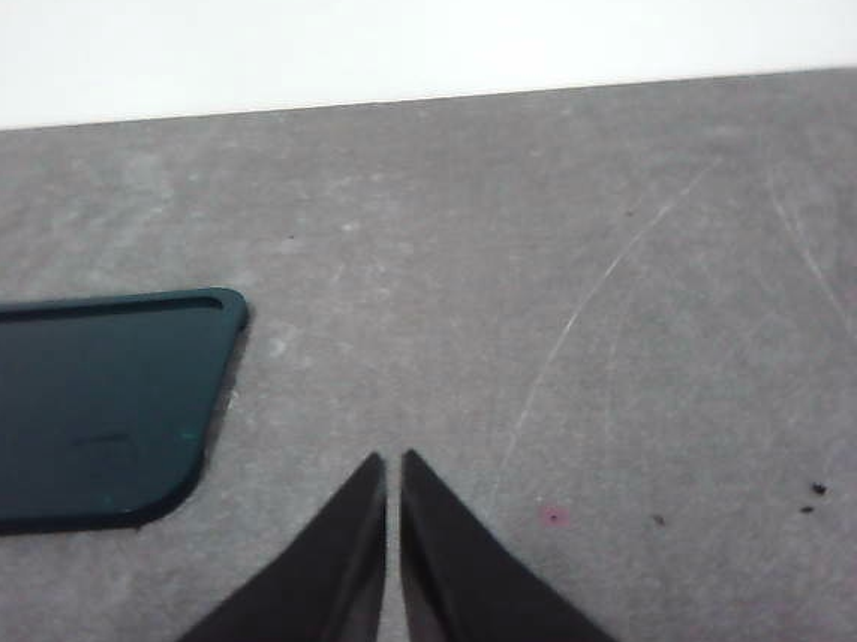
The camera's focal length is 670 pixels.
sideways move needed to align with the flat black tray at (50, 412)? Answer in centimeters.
16.0 cm left
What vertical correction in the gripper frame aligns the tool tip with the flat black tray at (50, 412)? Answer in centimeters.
8.7 cm down
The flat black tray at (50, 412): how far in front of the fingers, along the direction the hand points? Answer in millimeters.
176 mm
